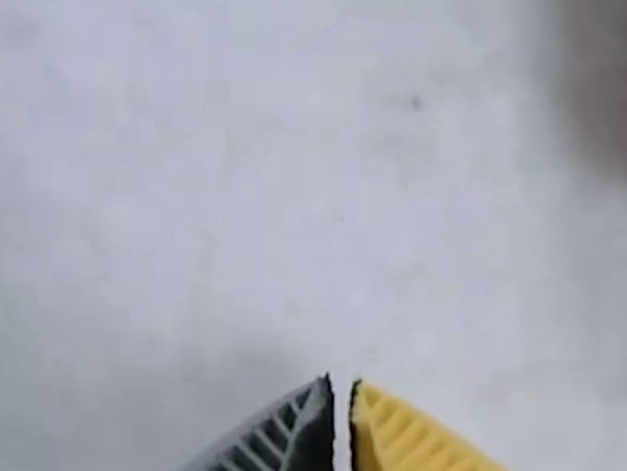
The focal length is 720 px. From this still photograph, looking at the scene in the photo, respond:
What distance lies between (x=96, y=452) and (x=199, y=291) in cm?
3.5

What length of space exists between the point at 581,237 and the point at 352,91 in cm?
5.2

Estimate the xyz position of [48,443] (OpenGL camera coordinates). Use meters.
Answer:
(-0.049, -0.038, -0.137)

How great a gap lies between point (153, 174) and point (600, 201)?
85mm

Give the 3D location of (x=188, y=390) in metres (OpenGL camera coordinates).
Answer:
(-0.023, -0.029, -0.137)

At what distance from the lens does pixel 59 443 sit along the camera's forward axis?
0.451ft

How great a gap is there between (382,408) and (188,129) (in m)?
0.063

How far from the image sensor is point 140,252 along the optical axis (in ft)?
0.449

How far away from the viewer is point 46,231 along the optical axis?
13.8 cm

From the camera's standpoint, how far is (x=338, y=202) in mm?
136

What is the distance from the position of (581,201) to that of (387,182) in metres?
0.037

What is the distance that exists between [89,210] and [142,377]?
0.033 m

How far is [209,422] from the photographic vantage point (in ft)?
0.446

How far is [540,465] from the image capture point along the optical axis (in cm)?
13.3

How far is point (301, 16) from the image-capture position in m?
0.140

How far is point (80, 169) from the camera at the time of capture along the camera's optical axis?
141 millimetres

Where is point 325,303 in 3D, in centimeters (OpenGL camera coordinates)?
(0.2, -1.3, -13.6)

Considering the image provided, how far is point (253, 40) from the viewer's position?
0.142 metres
